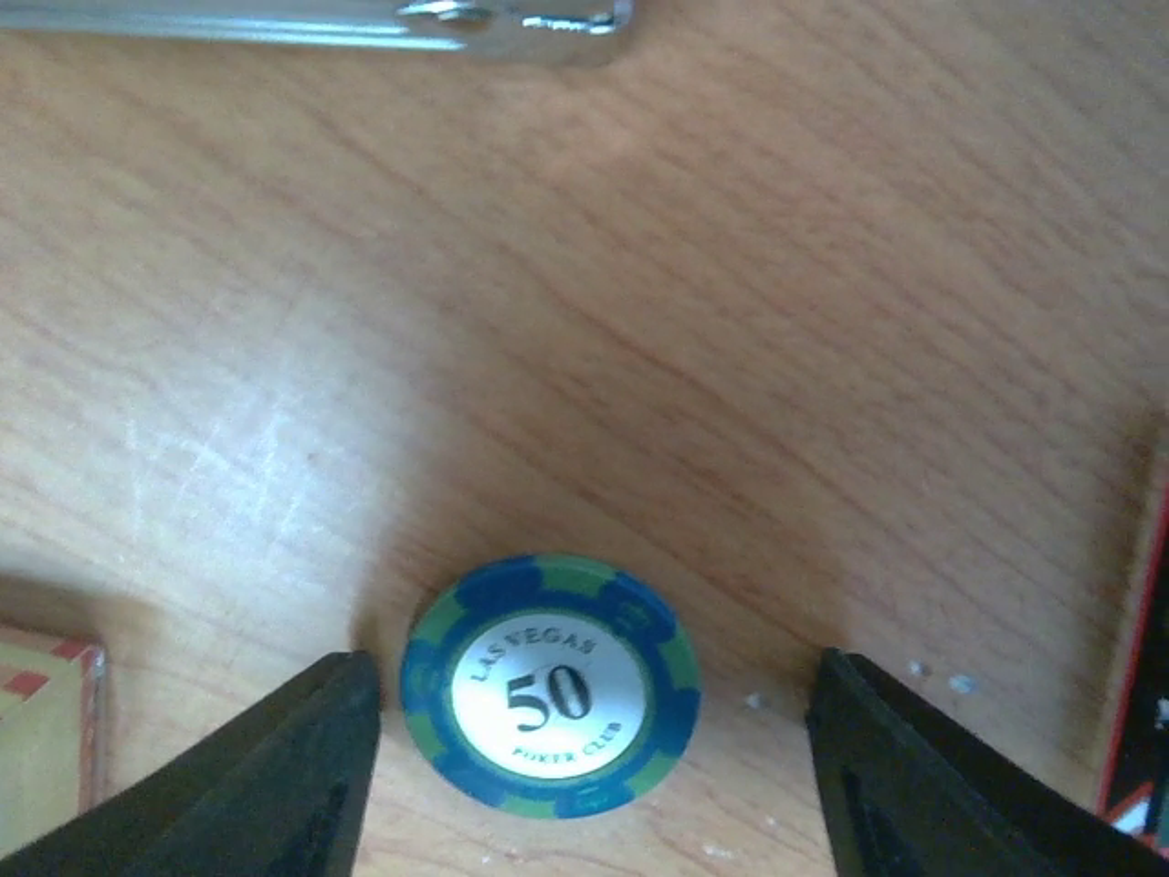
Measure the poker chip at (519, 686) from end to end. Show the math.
True span ~ 3.9 cm
Edges: (400, 686), (698, 686)
Span in pixels = 698 - 400 = 298 px
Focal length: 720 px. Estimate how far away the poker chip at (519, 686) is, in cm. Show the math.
Distance from the camera = focal length * true span / span in pixels = 720 * 3.9 / 298 = 9.4 cm
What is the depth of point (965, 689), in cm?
9.6
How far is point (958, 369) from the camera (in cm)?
8.4
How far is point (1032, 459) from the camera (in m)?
0.087
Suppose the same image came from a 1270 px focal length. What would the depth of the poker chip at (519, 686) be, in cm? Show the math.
Distance from the camera = focal length * true span / span in pixels = 1270 * 3.9 / 298 = 16.6 cm
